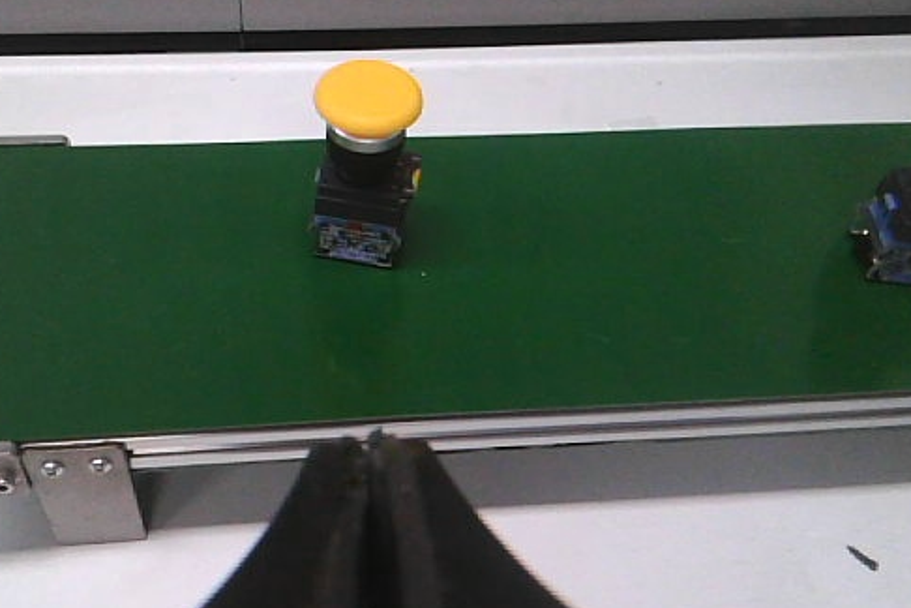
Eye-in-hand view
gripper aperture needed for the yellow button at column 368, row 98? Just about 1.5 inches.
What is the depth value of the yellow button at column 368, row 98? It's 12.6 inches away.
